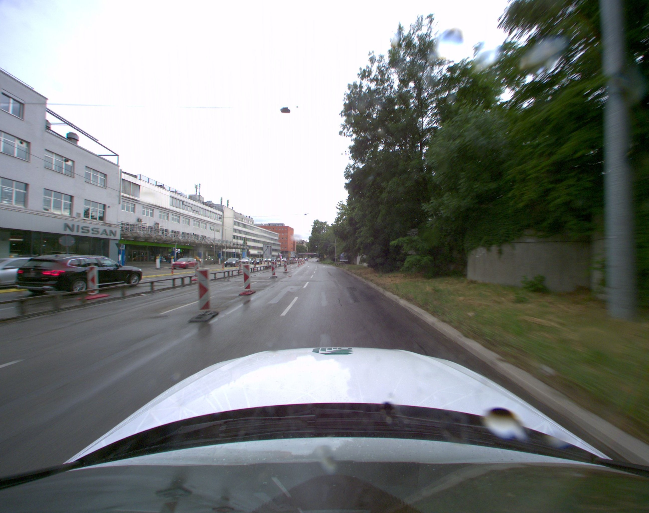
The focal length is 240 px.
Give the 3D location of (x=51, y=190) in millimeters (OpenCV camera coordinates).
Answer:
(-28018, -6377, 24488)

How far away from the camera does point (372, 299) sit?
8774 millimetres

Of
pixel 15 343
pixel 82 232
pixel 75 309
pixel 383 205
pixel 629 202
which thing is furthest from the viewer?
pixel 82 232

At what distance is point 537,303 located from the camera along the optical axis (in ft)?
17.4

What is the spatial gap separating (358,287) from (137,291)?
10476 millimetres

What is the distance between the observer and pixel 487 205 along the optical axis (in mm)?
8957

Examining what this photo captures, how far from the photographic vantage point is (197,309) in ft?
19.6

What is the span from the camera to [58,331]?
532 cm

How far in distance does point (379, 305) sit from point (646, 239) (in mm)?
5678

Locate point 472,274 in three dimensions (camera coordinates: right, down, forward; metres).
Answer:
(5.76, 0.76, 9.78)

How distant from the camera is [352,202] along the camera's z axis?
18.1 metres

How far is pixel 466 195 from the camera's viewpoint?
8752mm

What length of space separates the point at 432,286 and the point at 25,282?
1469 centimetres

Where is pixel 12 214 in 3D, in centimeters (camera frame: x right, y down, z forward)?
(-2750, -351, 2109)

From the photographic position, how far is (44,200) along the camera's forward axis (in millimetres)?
23821

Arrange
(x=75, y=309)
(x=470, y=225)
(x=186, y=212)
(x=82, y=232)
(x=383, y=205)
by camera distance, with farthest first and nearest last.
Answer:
(x=186, y=212)
(x=82, y=232)
(x=383, y=205)
(x=470, y=225)
(x=75, y=309)

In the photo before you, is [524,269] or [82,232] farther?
[82,232]

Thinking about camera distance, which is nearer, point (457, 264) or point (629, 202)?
point (629, 202)

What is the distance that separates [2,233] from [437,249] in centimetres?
3838

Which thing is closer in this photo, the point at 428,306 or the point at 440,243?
the point at 428,306

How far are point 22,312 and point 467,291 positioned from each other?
13.5 metres

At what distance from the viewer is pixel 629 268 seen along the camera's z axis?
4.78 meters

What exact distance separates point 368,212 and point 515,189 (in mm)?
12156
